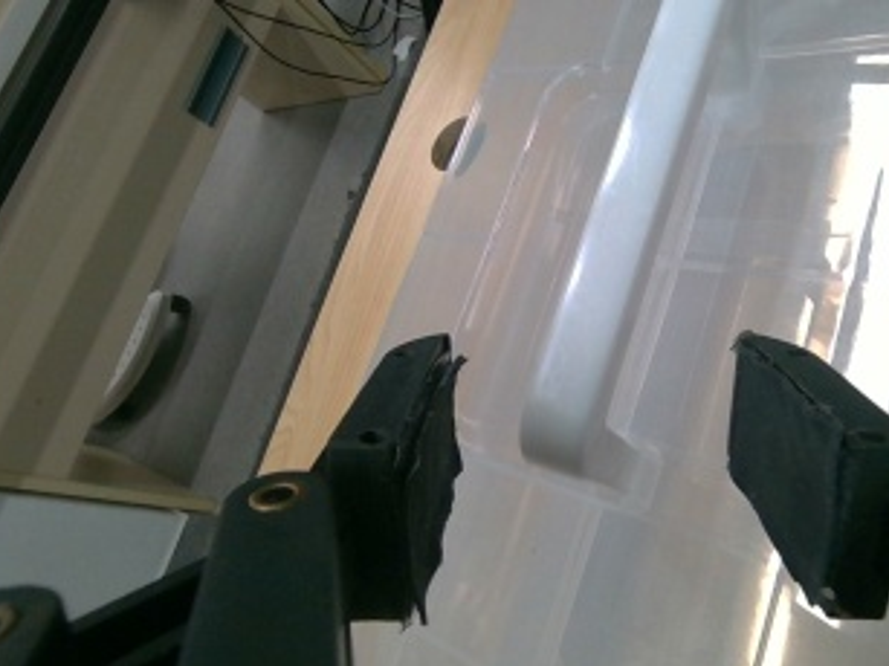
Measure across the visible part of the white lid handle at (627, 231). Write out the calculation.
Physical span ≈ 1.2 cm
Opposite edges: (589, 220), (655, 240)
Span in pixels = √((655 - 589)² + (240 - 220)²) = 69 px
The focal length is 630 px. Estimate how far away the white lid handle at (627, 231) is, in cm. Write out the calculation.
Distance = focal length × physical span / span in pixels = 630 × 1.2 / 69 = 11.0 cm
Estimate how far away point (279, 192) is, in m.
1.774
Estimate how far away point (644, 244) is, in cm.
11.1
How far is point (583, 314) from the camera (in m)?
0.109
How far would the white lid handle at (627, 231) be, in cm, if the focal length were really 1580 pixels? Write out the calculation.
Distance = focal length × physical span / span in pixels = 1580 × 1.2 / 69 = 27.5 cm
